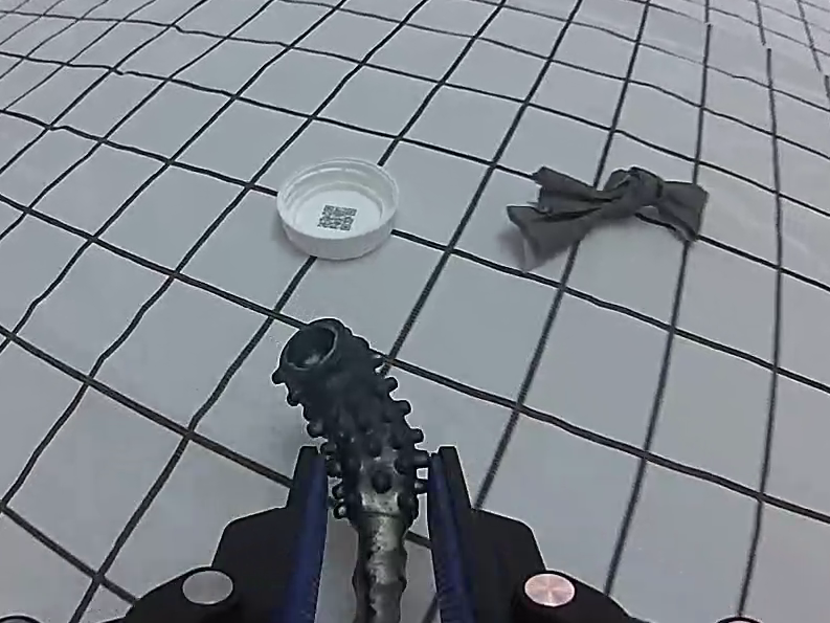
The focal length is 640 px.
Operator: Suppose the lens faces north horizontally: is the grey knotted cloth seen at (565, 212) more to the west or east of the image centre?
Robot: east
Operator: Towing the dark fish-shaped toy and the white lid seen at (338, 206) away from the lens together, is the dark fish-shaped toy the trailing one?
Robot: yes
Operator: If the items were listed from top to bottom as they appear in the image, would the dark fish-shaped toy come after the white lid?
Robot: yes
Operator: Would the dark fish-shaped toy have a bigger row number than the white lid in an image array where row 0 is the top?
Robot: yes
